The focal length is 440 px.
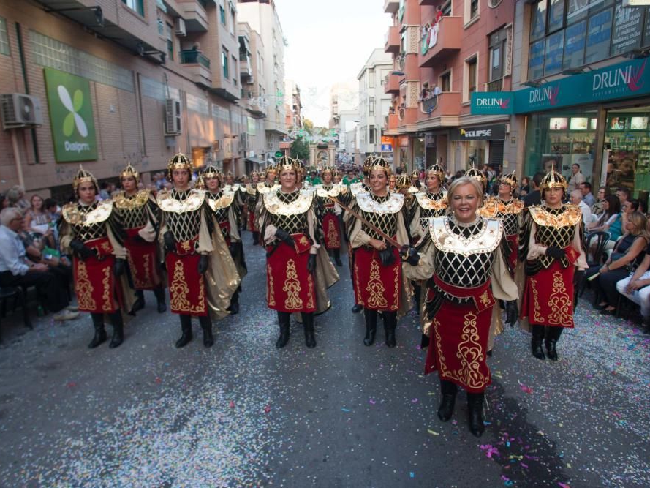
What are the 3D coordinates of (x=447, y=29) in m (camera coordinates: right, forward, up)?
(4.99, 17.92, 8.70)

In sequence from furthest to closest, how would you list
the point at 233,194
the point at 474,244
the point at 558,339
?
the point at 233,194 → the point at 558,339 → the point at 474,244

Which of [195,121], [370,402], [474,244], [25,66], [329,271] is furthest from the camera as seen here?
[195,121]

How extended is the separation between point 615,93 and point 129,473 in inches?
409

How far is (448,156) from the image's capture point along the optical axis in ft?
69.4

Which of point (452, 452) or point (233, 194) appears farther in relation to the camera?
point (233, 194)

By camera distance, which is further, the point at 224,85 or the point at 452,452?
the point at 224,85

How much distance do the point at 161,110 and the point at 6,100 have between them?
9.15 metres

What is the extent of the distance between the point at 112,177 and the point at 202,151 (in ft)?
36.3

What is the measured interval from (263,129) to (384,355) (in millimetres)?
45123

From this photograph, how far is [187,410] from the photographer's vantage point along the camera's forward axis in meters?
3.85

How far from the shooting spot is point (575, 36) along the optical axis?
1070 cm

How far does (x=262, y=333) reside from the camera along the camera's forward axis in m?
5.52

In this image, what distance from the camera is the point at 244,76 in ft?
117

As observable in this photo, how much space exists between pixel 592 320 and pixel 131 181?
6.48m

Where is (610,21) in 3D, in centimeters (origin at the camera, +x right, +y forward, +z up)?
(610, 936, 474)

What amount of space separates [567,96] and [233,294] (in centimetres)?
954

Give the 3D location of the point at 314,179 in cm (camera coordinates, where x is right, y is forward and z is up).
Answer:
(-31, 1375, 200)

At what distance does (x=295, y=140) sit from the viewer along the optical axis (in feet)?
221

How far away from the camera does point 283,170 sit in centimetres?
502

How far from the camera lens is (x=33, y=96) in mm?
9481

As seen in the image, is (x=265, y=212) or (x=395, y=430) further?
(x=265, y=212)

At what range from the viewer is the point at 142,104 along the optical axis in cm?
1560
